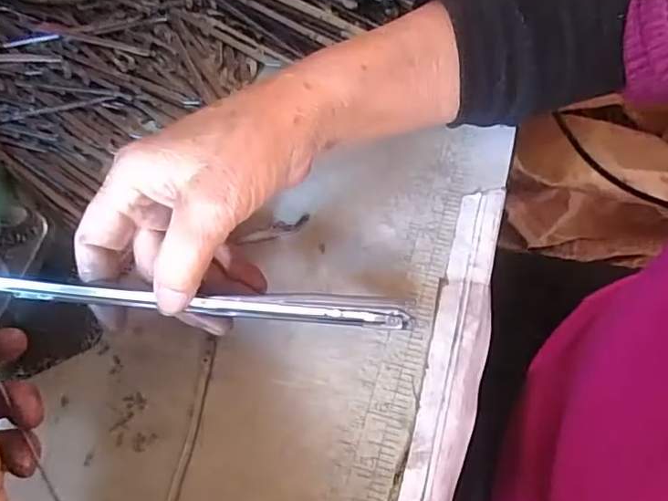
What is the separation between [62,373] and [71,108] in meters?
0.16

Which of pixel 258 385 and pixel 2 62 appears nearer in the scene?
pixel 258 385

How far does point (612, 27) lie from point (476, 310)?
0.548 feet

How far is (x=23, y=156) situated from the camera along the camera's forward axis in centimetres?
33.4

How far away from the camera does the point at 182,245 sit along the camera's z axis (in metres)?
0.23

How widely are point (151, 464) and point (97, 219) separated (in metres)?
0.11

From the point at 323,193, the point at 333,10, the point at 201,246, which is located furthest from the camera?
the point at 333,10

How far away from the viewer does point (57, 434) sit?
265 mm

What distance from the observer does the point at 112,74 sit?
35.8 cm

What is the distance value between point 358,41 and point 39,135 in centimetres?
20.0

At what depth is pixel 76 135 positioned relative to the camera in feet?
1.12

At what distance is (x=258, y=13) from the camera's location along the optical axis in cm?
36.4

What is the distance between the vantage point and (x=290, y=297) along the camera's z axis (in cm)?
26.0

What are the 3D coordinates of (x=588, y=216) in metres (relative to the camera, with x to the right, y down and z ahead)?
(0.267, -0.035, 0.598)

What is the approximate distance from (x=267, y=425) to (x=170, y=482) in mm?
49

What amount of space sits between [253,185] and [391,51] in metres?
0.09

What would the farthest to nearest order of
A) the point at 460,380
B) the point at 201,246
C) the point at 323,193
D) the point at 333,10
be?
the point at 333,10 → the point at 323,193 → the point at 460,380 → the point at 201,246

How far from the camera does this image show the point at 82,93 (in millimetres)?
352

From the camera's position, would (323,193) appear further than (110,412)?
Yes

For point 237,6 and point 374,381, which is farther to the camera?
point 237,6

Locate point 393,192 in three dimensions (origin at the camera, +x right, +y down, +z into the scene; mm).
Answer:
(33, -32, 316)

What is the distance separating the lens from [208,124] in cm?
23.7

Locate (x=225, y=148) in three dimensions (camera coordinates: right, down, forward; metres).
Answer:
(-0.043, -0.041, 0.230)
